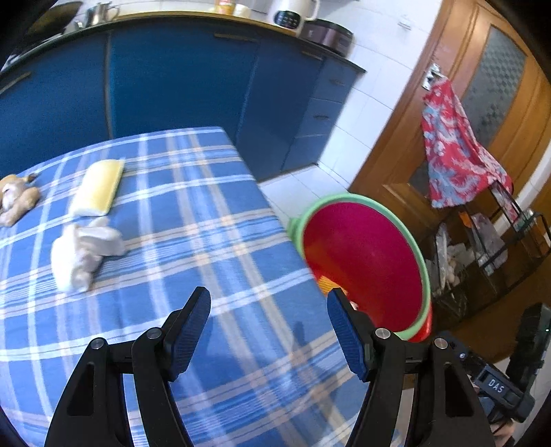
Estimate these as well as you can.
Estimate the camera's range to the blue plaid cloth-covered counter at (193,220). -> 0.212 metres from the camera.
please estimate depth for the surface at (351,242) -> I'd estimate 0.405 metres.
So how far away from us is the surface at (114,141) in this picture? -> Around 0.263 metres.
depth of the surface at (119,155) -> The surface at (119,155) sits about 0.245 metres away.
Please tell me the depth of the surface at (405,244) as seen from the camera. -> About 0.330 metres from the camera.
Tell me how far it is between the surface at (117,85) and the blue plaid cloth-covered counter at (193,220). -> The distance is about 0.472 metres.
does the surface at (274,152) sit further than 2 metres away from the lens
Reply YES or NO. -> NO
